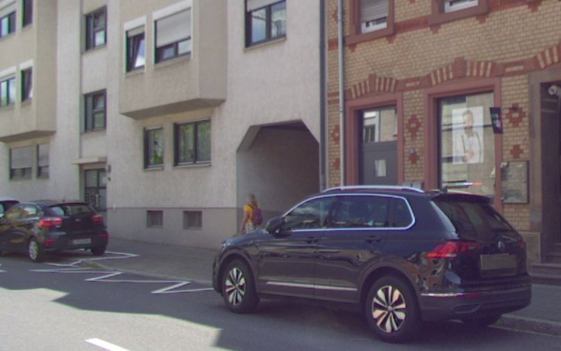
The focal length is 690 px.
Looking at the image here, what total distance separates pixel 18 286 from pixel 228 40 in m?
7.63

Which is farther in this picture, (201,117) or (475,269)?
(201,117)

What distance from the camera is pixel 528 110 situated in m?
11.1

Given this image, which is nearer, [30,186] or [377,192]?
[377,192]

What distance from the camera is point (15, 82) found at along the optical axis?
28.9 m

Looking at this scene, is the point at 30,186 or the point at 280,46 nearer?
the point at 280,46

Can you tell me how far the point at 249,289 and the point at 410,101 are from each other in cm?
582

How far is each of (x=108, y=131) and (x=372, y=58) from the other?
12.2 meters

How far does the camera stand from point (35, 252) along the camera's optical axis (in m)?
17.6

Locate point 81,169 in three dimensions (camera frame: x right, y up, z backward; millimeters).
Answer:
(-6521, 188, -24553)

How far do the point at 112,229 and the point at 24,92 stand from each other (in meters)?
8.29

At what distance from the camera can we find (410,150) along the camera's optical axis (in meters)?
13.2

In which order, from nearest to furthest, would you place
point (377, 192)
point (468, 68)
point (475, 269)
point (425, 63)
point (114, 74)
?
point (475, 269) → point (468, 68) → point (425, 63) → point (377, 192) → point (114, 74)

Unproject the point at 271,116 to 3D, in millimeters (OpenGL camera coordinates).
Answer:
(-181, 1364, -16780)

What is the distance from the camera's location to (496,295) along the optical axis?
23.0 feet

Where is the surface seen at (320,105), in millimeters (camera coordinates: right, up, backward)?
(904, 1468, -15153)

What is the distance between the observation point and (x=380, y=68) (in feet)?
45.4

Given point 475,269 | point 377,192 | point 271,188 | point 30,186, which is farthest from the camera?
point 30,186

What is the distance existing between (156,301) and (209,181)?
6.90m

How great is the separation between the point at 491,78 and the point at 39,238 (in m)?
11.2

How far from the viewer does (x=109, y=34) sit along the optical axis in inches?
939

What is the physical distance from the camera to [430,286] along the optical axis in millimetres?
6828

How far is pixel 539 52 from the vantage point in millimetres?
10957
